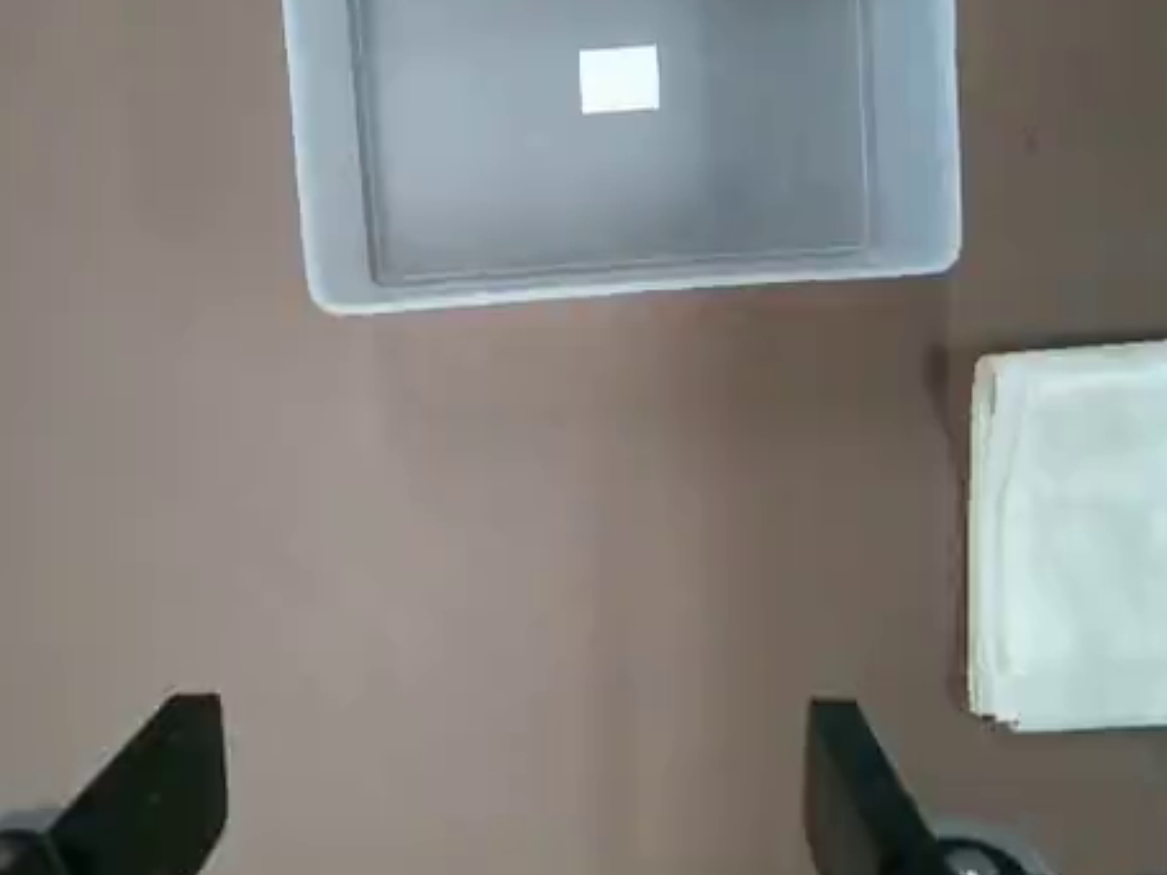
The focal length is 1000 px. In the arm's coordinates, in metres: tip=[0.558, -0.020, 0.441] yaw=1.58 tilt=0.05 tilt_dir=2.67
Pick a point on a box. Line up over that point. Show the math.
Box: at (327, 252)
Going straight down, the gripper lands at: (557, 413)
Error right in the picture ≈ -0.118 m
Error up in the picture ≈ 0.092 m
Picture right, in the arm's axes = (cos(yaw), sin(yaw)) = (cos(1.58), sin(1.58)) = (-0.009, 1.000)
Picture up, in the arm's axes = (-sin(yaw), cos(yaw)) = (-1.000, -0.009)
Move = error right × picture right + error up × picture up = -0.118 × (-0.009, 1.000) + 0.092 × (-1.000, -0.009) = (-0.091, -0.119) m
Goal = tip + move = (0.558, -0.020) + (-0.091, -0.119) = (0.467, -0.139) m
Length of the move = √((-0.091)² + (-0.119)²) = 0.150 m
Already lined up (within 0.02 m)? 0.150 ≥ 0.02, so no
